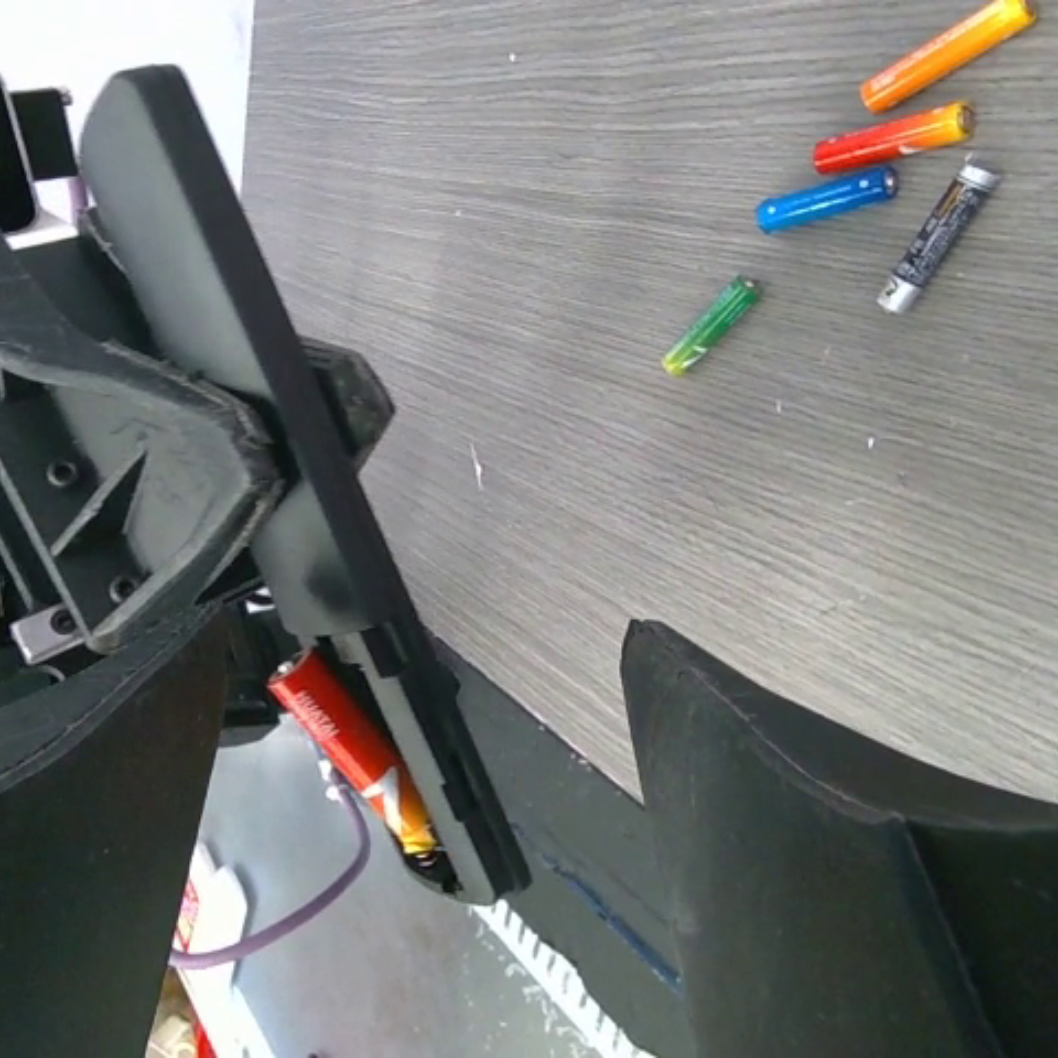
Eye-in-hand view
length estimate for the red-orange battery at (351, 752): 4.6 centimetres.
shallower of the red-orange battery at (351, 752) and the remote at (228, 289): The remote.
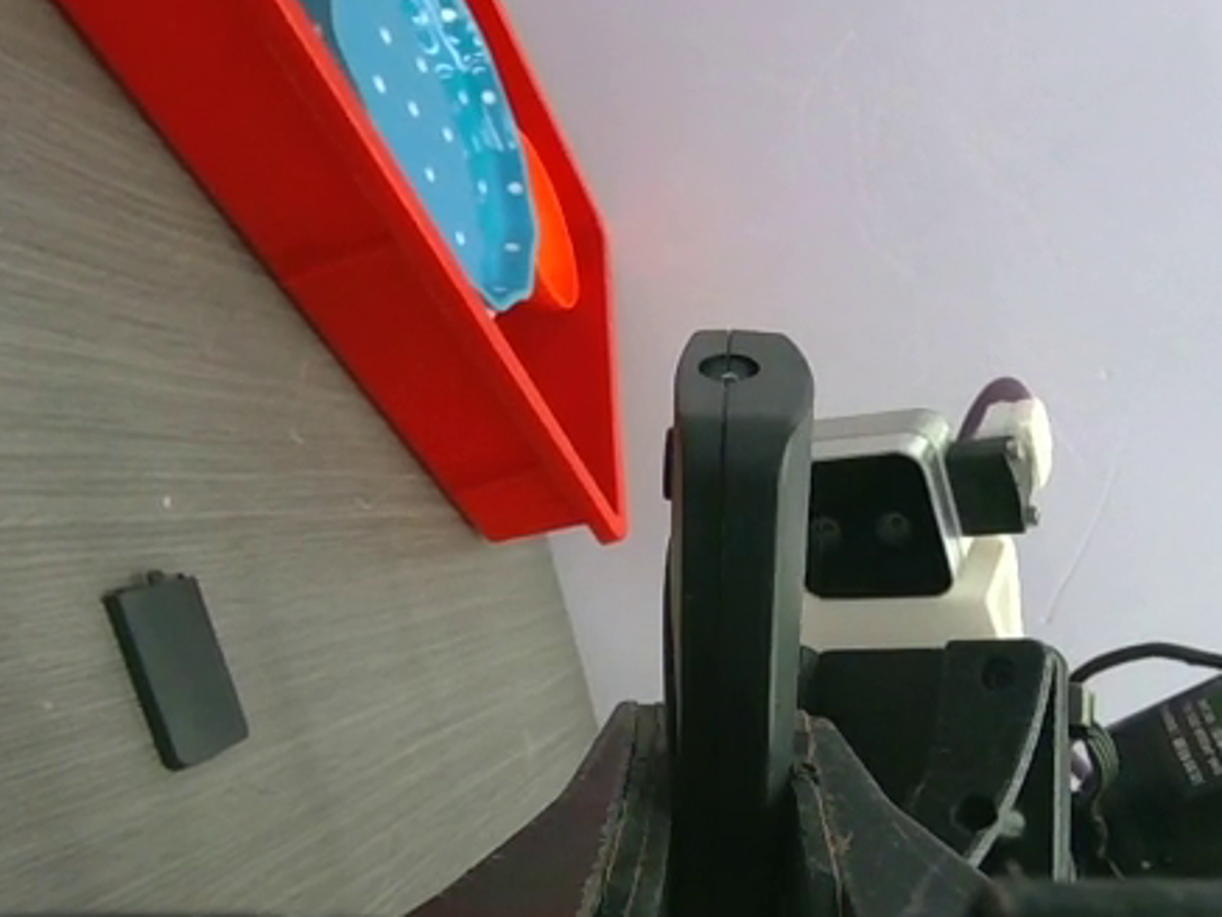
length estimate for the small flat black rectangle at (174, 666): 6.1 centimetres.
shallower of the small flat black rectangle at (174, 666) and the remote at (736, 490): The remote.
